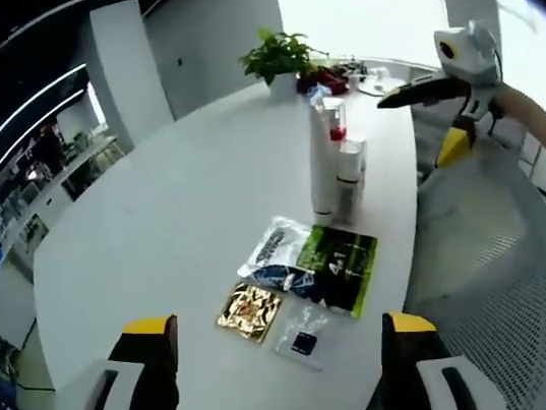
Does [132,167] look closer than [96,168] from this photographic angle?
Yes

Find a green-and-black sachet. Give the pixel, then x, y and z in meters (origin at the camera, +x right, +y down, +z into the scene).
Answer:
[340,269], at (0.084, 0.078, 0.250)

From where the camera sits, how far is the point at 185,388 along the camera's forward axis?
16.2 cm

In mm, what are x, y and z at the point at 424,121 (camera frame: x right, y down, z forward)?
(1000, -585, 1099)

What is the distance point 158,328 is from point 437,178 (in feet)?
1.361

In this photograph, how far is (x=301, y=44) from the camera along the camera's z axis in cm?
81.4

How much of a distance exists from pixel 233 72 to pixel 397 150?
261.5 centimetres

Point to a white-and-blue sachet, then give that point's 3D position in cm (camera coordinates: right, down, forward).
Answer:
(278,252), at (0.7, 6.5, 28.8)

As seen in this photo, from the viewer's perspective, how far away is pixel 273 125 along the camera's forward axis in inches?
26.45

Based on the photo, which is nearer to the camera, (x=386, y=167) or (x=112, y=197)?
(x=386, y=167)

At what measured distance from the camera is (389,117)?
0.620 meters

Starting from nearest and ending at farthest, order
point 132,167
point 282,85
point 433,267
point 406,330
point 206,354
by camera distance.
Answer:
1. point 406,330
2. point 206,354
3. point 433,267
4. point 132,167
5. point 282,85

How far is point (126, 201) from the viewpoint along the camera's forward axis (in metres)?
0.507

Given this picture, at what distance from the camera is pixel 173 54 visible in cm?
232.2

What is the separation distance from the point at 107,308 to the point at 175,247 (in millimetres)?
175

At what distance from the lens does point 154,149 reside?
803 mm

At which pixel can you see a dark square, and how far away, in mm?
(301, 339), 195 mm

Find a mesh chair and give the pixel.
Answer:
(496, 280)

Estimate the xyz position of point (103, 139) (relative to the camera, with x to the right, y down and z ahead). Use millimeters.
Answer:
(-2182, -908, 2053)

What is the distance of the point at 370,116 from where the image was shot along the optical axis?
0.634 metres

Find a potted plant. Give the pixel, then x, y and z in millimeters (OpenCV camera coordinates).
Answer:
(278, 56), at (23, -700, 837)

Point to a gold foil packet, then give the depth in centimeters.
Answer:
[248,311], 23.2 centimeters

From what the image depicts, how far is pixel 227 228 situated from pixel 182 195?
6.96 inches
